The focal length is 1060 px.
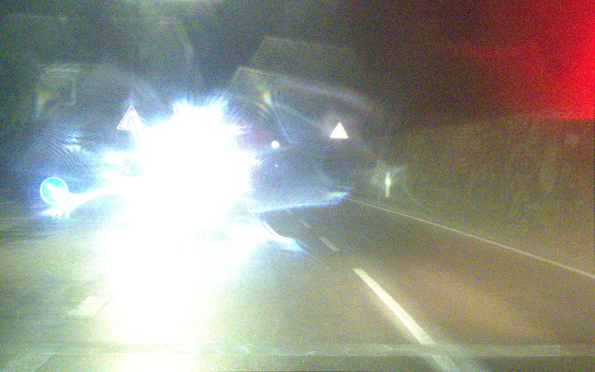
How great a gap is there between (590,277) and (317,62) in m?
36.6

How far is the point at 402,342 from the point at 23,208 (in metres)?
16.4

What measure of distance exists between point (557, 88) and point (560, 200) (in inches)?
566

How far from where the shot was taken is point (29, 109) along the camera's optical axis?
23.7 metres

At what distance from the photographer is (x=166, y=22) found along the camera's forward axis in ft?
103

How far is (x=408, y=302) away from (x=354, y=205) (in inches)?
1528

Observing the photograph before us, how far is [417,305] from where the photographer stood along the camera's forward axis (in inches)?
433

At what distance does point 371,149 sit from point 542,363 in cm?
4218

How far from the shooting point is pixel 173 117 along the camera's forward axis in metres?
31.9

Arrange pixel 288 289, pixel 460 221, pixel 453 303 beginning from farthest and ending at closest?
pixel 460 221, pixel 288 289, pixel 453 303

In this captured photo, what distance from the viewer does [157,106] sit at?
104 feet

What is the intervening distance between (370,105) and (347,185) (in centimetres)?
389

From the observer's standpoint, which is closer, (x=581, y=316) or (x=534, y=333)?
(x=534, y=333)

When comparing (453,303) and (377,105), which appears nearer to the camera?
(453,303)

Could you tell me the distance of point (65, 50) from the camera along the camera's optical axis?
23.8 meters

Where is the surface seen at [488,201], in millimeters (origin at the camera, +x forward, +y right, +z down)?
(25597, 4649, 451)

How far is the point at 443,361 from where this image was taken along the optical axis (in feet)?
27.0

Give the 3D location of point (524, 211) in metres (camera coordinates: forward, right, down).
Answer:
(22.73, 4.89, 0.62)

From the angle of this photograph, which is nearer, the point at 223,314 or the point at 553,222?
the point at 223,314

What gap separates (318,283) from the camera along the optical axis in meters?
13.0

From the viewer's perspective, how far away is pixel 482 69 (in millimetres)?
41031

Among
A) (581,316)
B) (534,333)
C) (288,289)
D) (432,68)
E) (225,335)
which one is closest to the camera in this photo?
(225,335)

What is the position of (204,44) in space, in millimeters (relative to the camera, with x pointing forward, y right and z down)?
(31817, -2713, -4093)
